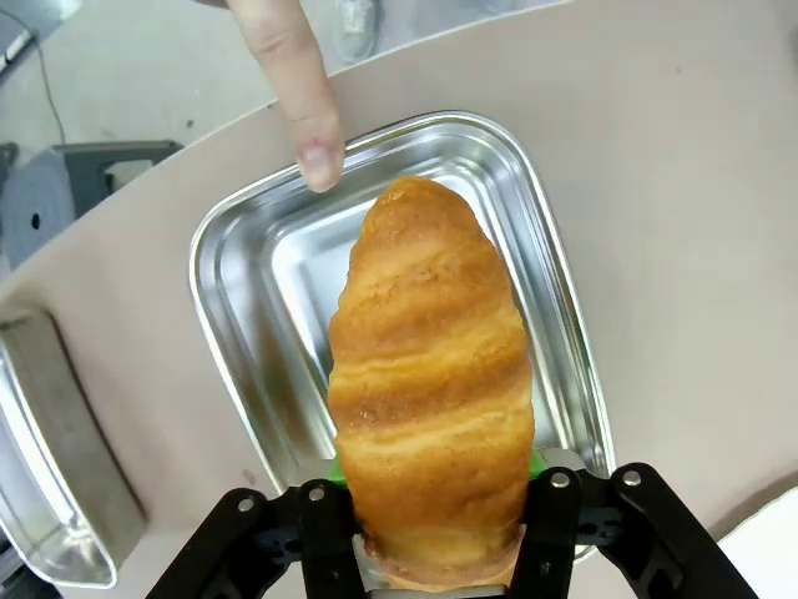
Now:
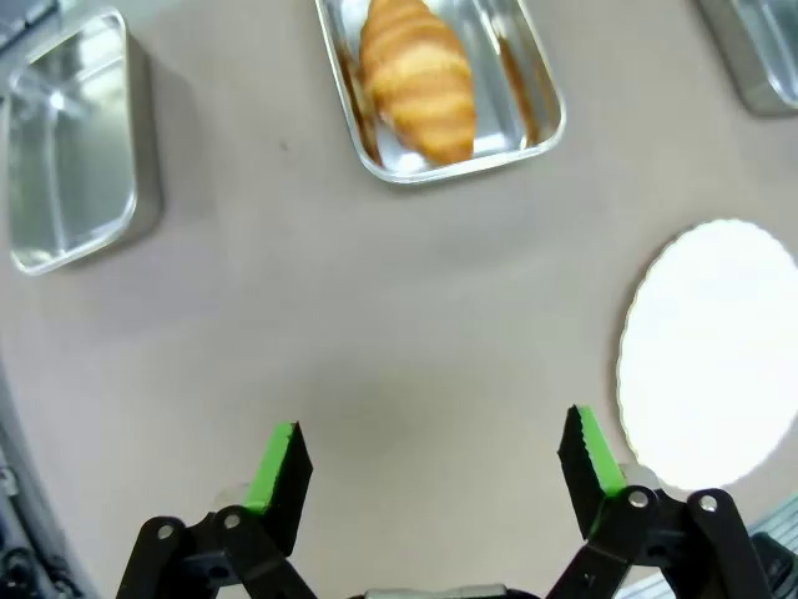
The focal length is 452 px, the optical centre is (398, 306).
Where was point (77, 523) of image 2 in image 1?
out of view
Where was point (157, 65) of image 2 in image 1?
[72, 339]
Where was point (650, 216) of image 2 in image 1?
[709, 501]
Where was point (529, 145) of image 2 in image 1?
hidden
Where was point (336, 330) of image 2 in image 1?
out of view
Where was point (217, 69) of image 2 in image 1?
[140, 359]
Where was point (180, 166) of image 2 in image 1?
[143, 474]
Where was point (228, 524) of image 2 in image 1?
on the gripper
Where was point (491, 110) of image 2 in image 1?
hidden
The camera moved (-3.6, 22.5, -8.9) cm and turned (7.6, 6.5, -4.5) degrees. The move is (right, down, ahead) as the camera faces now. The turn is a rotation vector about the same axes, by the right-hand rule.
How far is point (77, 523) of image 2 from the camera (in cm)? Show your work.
Match in image 1: out of view, so can't triangulate
Estimated depth ~ 31.1 cm
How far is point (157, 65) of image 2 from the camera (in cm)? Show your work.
Match in image 1: (72, 339)
Lens distortion: too large to triangulate
Estimated depth ~ 29.0 cm
